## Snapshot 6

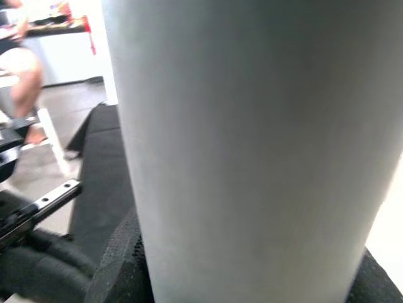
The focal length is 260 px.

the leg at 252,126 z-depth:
4 cm.
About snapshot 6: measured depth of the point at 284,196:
5 cm.
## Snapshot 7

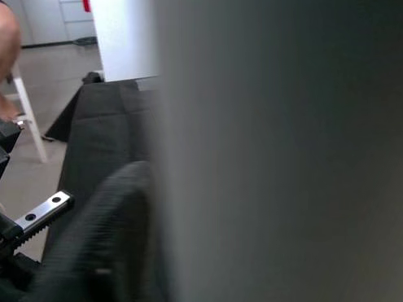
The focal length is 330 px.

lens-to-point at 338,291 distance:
6 cm.
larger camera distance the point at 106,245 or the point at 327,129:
The point at 106,245.
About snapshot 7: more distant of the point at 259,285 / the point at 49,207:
The point at 49,207.
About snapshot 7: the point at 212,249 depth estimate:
6 cm.
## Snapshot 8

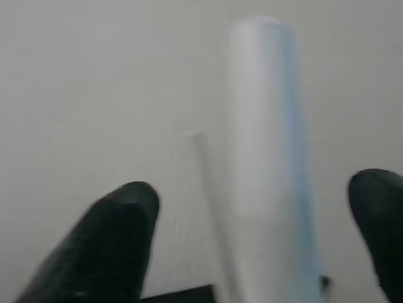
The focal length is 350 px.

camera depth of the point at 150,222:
9 cm.
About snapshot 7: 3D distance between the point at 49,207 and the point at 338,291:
19 cm.
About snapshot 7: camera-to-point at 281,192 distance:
5 cm.
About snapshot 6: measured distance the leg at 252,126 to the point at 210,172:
1 cm.
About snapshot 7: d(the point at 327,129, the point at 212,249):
3 cm.
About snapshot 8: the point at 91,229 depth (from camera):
7 cm.
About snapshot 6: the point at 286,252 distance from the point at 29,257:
18 cm.
